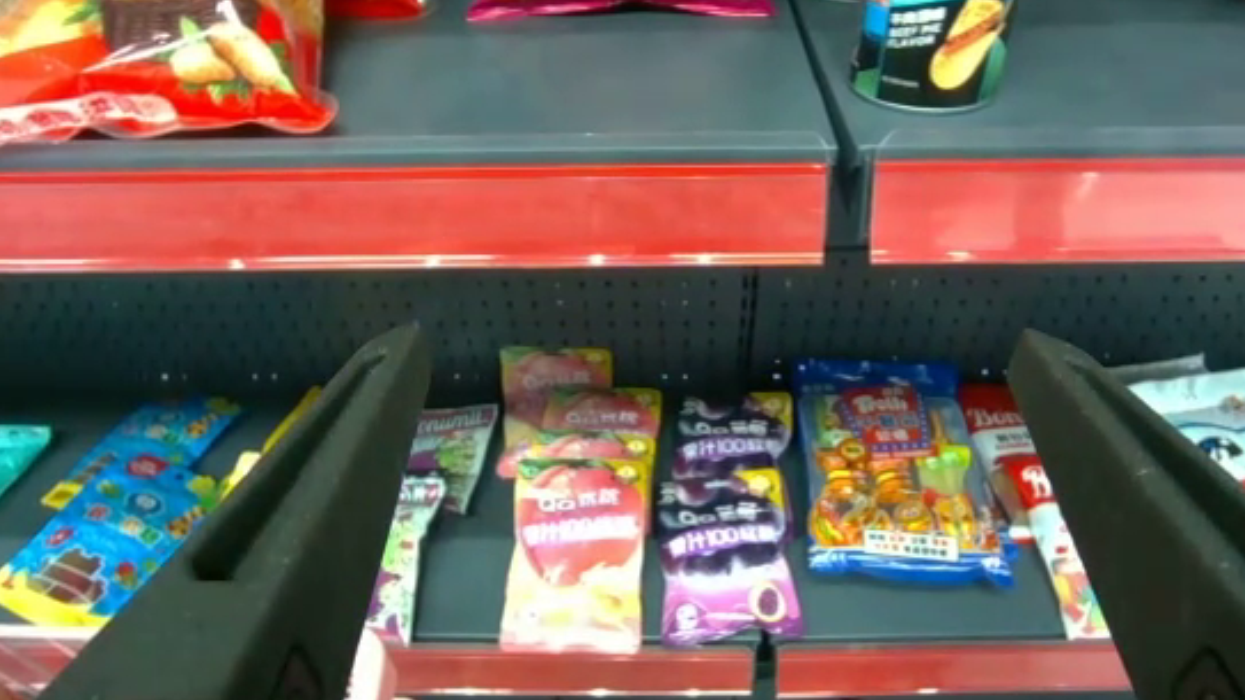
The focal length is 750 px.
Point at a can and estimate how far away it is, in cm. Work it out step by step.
Position in the image: (936, 3)
Edge pixels: (862, 17), (1006, 43)
Size in the image = √((1006 - 862)² + (43 - 17)²) = 146 px
Actual size ≈ 6.0 cm
Distance = focal length · actual size / size in the image = 750 · 6.0 / 146 = 30.8 cm
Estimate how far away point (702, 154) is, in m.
0.288
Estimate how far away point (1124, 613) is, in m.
0.098
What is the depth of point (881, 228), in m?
0.295
